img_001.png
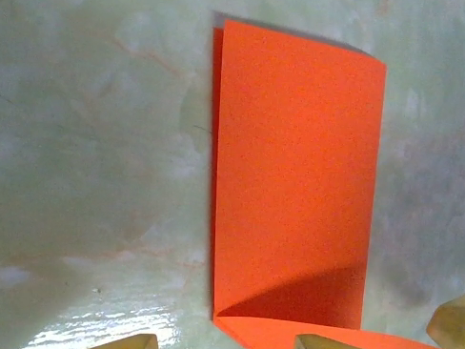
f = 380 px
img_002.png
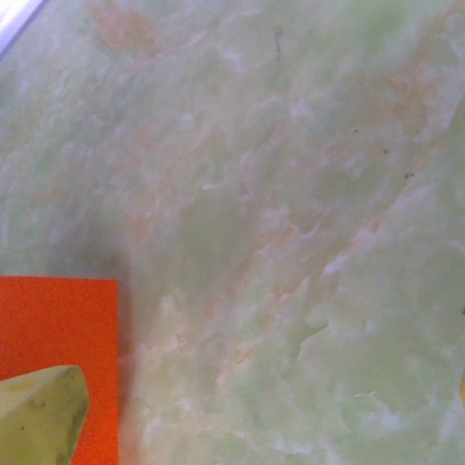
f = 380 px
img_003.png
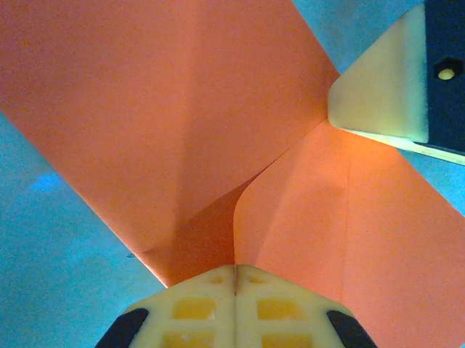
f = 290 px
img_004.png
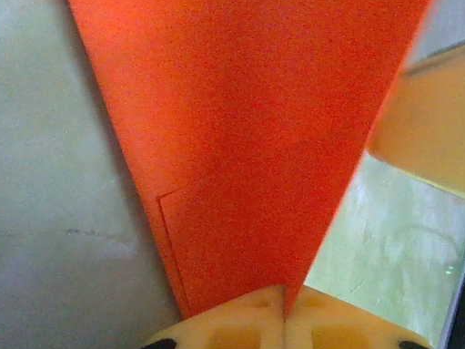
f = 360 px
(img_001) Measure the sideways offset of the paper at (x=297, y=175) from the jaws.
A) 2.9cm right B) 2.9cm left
A) 2.9cm right

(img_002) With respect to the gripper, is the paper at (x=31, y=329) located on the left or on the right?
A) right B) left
B) left

